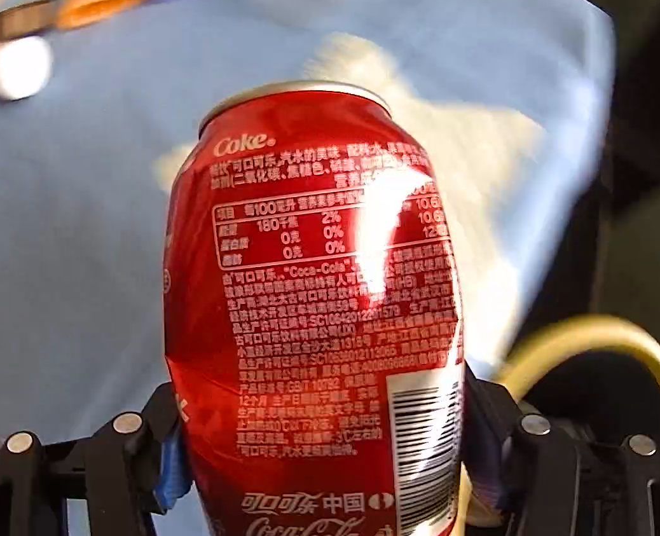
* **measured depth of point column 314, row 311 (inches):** 2.6
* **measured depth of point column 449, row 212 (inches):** 7.1
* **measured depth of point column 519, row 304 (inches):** 7.4
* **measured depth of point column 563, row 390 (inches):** 10.1
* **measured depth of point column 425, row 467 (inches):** 2.6
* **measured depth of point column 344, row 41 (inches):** 8.2
